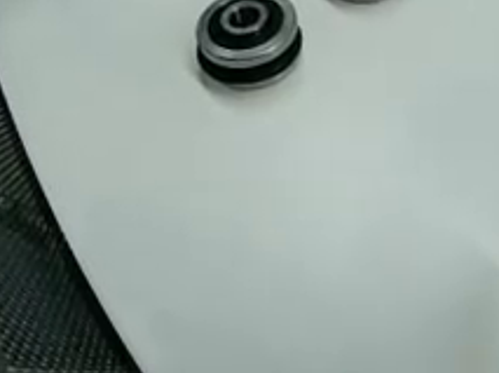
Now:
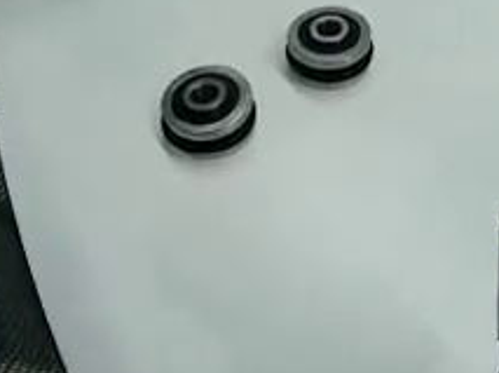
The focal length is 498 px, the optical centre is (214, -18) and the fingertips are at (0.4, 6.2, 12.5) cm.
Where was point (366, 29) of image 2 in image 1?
out of view
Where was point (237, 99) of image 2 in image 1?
[280, 20]
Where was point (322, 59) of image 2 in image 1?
out of view
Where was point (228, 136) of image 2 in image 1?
[273, 61]
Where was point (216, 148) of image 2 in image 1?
[260, 77]
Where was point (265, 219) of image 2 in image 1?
[315, 151]
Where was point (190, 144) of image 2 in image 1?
[232, 73]
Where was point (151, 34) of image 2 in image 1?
out of view
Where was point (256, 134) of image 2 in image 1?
[303, 57]
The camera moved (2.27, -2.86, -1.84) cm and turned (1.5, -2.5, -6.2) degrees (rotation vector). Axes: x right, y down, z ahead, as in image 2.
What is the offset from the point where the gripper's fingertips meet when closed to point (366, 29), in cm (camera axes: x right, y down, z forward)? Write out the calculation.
Match in image 1: out of view, so can't triangulate
Depth ≈ 23.6 cm
Right of the camera ≈ 7.5 cm
Down from the camera ≈ 2.3 cm
From the fingertips = (right, down, depth) - fingertips = (7.5, 2.3, 23.6) - (0.4, 6.2, 12.5) = (7.1, -3.9, 11.1) cm
Between the fingers? no
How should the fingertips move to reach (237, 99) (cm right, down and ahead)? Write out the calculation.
Match in image 1: (280, 20)
Lens distortion: small
Without the rotation = (280, 20) rotated by (-1.5, 2.5, 6.2) degrees = (297, 42)
Parallax in x = 297 - 237 = 60 px
Pixels from centre = 297 - 214 = 83 px
Depth = (focal length × move right - pixels from centre × move ahead) / parallax = (498 × 2.27 - 83 × (-1.84)) / 60 = (1130.46 - (-152.72)) / 60 = 1283.18 / 60 = 21.4 cm
Right of the camera = (x - centre x) × depth / focal length = (237 - 214) × 21.4 / 498 = 1.0 cm
Down from the camera = (y - centre y) × depth / focal length = (99 - (-18)) × 21.4 / 498 = 5.0 cm
From the fingertips = (right, down, depth) - fingertips = (1.0, 5.0, 21.4) - (0.4, 6.2, 12.5) = (0.6, -1.2, 8.9) cm
Between the fingers? no
